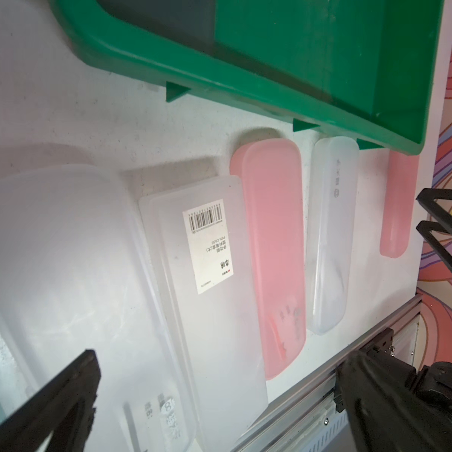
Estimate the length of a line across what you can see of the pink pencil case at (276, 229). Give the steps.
Physical size ≈ 21.0 cm
Opposite edges: (261, 141), (298, 353)
Apparent size = √((298 − 261)² + (353 − 141)²) = 215 px
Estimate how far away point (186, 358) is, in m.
0.18
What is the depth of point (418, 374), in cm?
38.0
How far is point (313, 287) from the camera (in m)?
0.30
